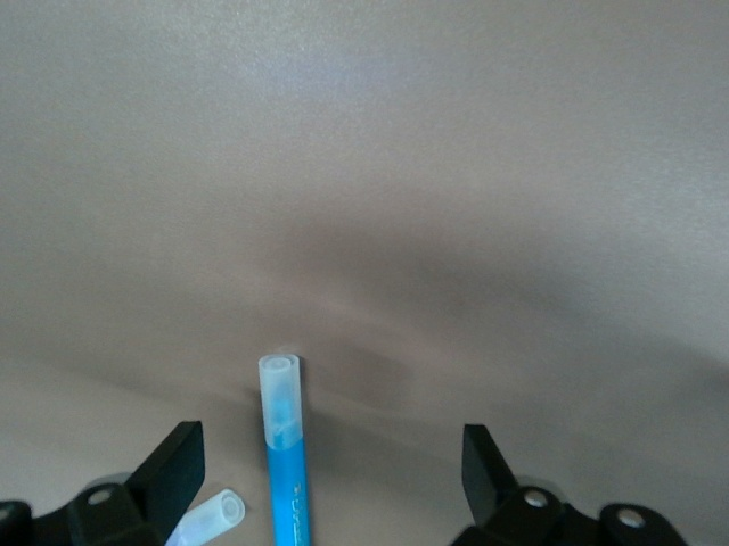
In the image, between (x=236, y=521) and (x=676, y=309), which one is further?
(x=236, y=521)

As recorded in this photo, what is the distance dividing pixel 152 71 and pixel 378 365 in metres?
0.133

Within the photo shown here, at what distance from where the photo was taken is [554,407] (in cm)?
17.6

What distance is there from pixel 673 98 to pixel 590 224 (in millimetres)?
47

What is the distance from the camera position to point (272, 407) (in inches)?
6.79

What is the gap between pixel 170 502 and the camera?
0.123 m

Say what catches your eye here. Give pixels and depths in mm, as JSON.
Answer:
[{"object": "blue marker", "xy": [284, 456], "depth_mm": 177}]

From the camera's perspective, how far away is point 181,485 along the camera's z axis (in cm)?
13.1

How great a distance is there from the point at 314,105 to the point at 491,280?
0.088 meters

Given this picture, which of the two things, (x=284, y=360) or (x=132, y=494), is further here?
(x=284, y=360)

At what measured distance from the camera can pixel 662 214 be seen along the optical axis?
153 millimetres

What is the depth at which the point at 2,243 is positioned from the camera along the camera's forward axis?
0.168 m

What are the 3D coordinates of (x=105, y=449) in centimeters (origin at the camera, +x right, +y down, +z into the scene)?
(-11.5, 7.7, 19.2)

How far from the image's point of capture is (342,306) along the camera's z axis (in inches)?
6.62

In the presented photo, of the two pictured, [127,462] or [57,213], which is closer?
[57,213]

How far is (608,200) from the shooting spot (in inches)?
6.01

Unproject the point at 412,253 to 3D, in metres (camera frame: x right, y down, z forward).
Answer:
(0.017, -0.008, 0.161)

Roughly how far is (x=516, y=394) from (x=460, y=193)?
0.083m
